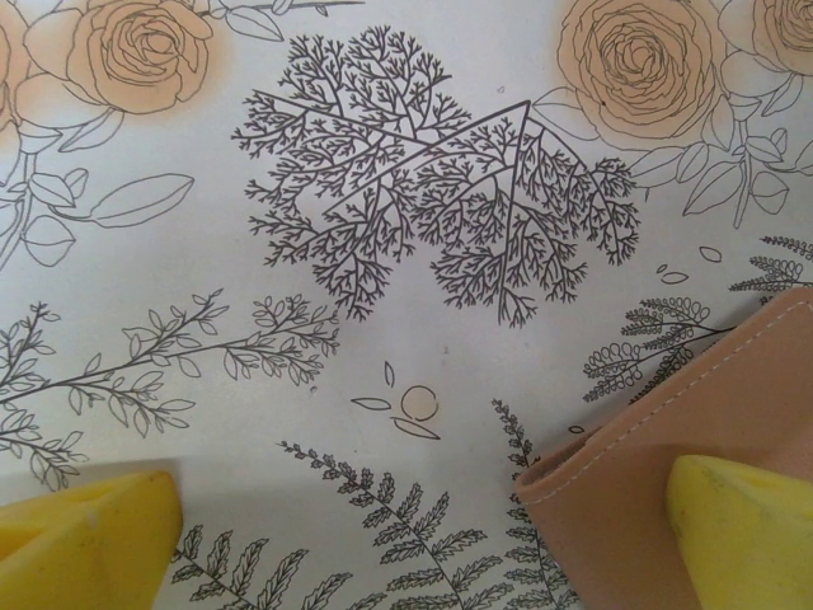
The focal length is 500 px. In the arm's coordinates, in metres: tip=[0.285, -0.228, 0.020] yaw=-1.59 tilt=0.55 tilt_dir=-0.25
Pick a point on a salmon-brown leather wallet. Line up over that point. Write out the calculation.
Salmon-brown leather wallet: pixel (738, 406)
Going straight down, the gripper lands at: (416, 478)
Gap right in the image ≈ 0.063 m
Gap up in the image ≈ 0.013 m
Image right, in the arm's axes = (cos(yaw), sin(yaw)) = (cos(-1.59), sin(-1.59)) = (-0.019, -1.000)
Image up, in the arm's axes = (-sin(yaw), cos(yaw)) = (1.000, -0.019)
Move = gap right * image right + gap up * image up = 0.063 * (-0.019, -1.000) + 0.013 * (1.000, -0.019) = (0.012, -0.063) m
New position = tip + move = (0.285, -0.228) + (0.012, -0.063) = (0.297, -0.291) m
Distance to move = sqrt(0.012^2 + (-0.063)^2) = 0.064 m
Already lined up (within 0.02 m)? 0.064 >= 0.02, so no
